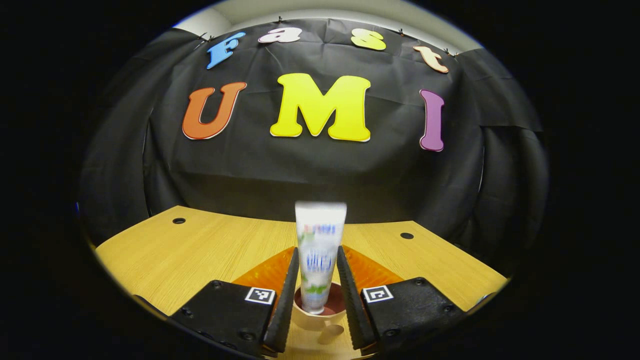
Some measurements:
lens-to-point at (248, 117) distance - 19 in.
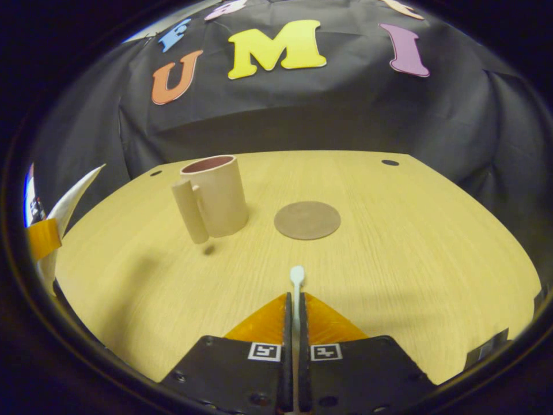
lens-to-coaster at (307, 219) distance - 10 in.
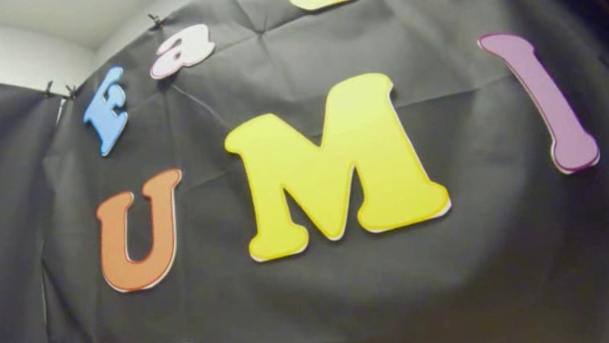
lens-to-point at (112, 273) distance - 27 in.
